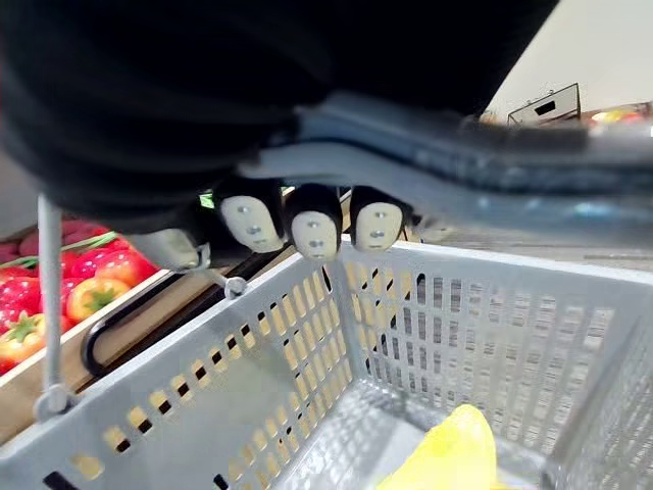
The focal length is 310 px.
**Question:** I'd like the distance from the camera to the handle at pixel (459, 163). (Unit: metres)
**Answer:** Approx. 0.056 m

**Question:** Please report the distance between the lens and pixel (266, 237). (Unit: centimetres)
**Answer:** Approx. 8.7 cm

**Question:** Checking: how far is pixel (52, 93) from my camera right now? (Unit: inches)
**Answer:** Approx. 1.8 in

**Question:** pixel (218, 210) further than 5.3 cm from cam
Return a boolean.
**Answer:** True

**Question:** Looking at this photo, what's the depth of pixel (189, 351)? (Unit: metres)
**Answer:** Approx. 0.198 m

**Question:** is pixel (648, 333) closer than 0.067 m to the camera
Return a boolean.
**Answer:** False

